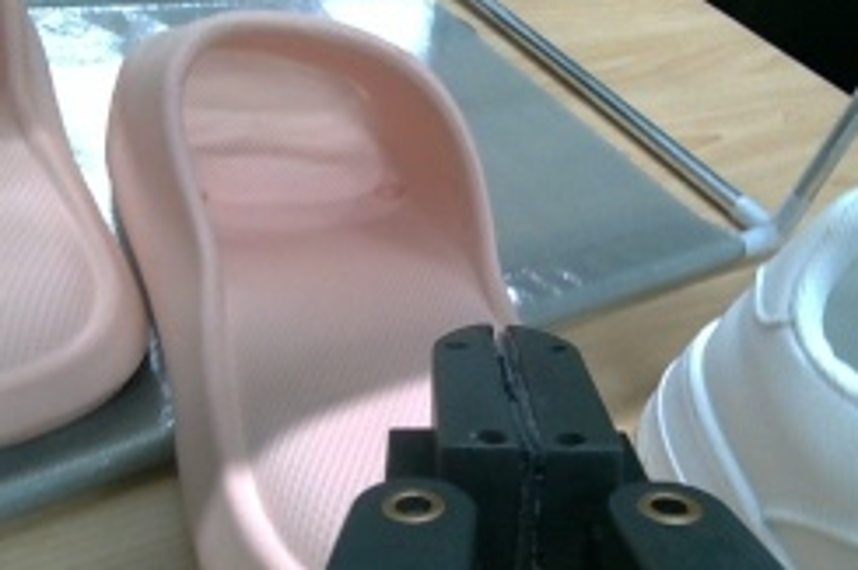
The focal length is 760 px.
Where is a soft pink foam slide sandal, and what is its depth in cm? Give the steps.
Location: (295, 166)
Edge pixels: (157, 335), (495, 257)
Span in pixels = √((495 − 157)² + (335 − 257)²) = 347 px
True span ≈ 9.2 cm
Depth = focal length × true span ÷ span in pixels = 760 × 9.2 ÷ 347 = 20.1 cm
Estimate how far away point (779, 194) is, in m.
0.377
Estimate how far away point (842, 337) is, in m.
0.195
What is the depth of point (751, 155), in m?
0.399
